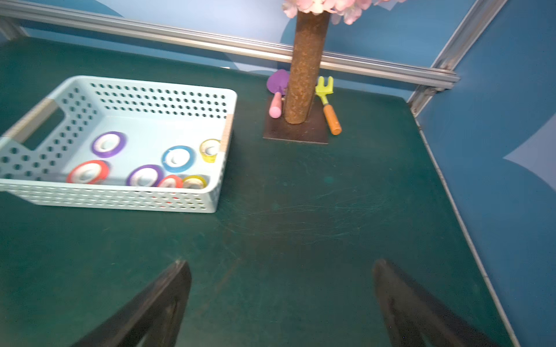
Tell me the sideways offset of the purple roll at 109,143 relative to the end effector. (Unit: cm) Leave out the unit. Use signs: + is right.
-33.4
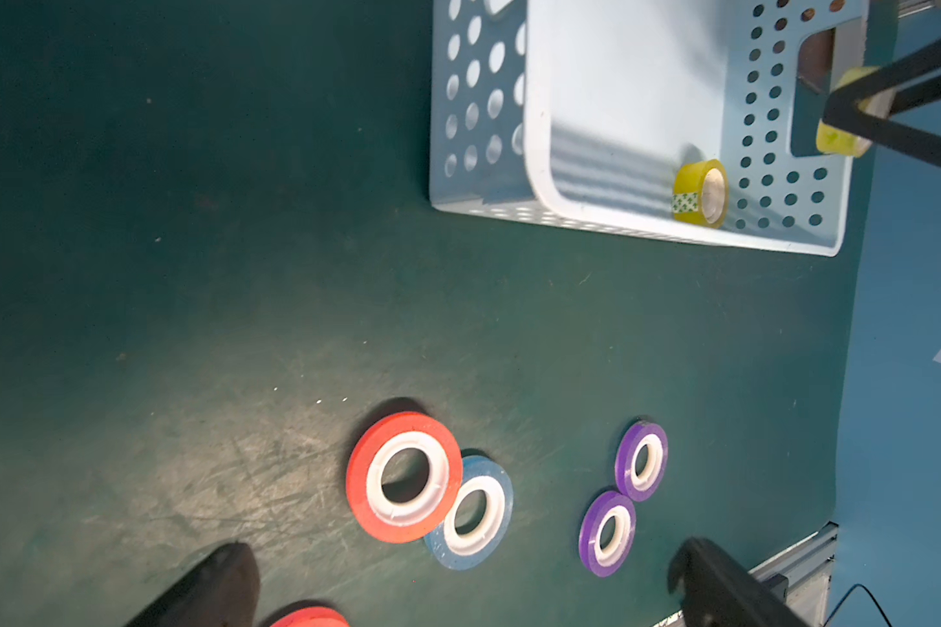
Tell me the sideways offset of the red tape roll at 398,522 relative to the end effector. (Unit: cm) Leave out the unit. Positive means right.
-3.3
